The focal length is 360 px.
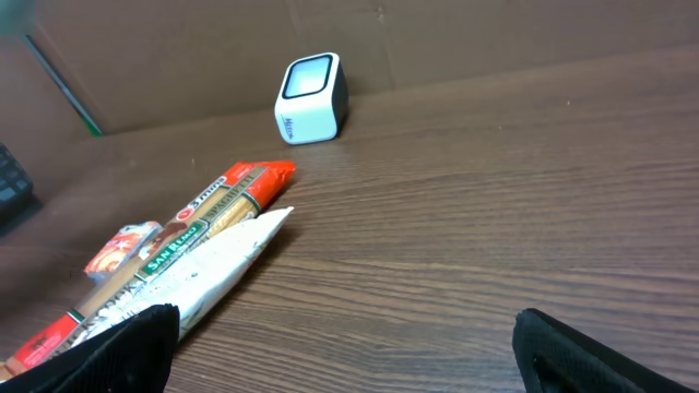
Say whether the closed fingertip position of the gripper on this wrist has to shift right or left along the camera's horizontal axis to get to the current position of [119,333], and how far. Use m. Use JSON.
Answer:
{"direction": "left", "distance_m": 0.047}

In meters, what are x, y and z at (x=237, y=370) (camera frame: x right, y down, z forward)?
(-0.079, 0.128, 0.257)

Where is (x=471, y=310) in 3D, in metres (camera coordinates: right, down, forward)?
(0.086, 0.079, 0.242)

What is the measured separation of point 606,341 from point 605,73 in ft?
1.218

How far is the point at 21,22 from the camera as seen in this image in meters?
0.822

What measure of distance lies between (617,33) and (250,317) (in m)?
0.551

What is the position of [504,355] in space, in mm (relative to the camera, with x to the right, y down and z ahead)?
(95, 97, 213)

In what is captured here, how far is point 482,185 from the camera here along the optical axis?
0.339m

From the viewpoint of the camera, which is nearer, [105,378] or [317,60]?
[105,378]

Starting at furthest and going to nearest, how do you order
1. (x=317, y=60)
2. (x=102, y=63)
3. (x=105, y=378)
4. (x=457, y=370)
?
(x=102, y=63) > (x=317, y=60) > (x=457, y=370) > (x=105, y=378)

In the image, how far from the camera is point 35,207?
0.630m

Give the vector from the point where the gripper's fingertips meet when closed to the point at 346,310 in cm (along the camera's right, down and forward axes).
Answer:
(0.1, 5.4, 17.6)

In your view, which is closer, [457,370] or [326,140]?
[457,370]

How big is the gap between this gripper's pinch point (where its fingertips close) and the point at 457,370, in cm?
15.5

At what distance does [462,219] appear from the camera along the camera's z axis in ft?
1.021

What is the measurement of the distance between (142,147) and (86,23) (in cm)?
29.5

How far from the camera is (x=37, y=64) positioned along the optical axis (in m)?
0.904

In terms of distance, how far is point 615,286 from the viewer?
0.225 meters

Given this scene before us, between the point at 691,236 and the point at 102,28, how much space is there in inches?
38.65

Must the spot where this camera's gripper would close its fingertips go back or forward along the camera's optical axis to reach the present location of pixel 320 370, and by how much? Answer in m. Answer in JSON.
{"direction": "forward", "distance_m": 0.144}

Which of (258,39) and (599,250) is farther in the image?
(258,39)

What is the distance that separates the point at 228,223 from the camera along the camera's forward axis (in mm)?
373

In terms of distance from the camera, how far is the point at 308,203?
40.0cm

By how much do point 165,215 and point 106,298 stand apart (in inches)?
7.08

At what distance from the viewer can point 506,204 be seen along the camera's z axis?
31.0 centimetres

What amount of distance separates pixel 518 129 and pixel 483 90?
12.8cm

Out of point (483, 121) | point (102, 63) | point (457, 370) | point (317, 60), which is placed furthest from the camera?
point (102, 63)
